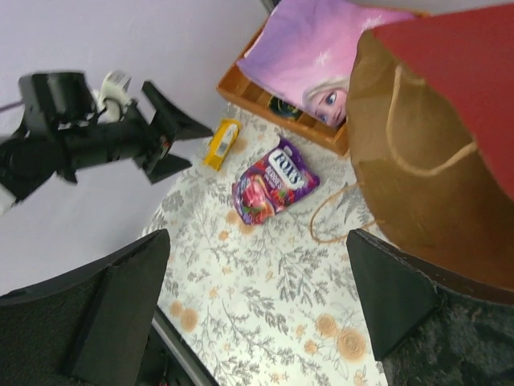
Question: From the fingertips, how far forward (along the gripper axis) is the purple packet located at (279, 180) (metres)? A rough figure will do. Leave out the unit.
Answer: 0.29

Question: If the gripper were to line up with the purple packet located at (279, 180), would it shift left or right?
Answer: right

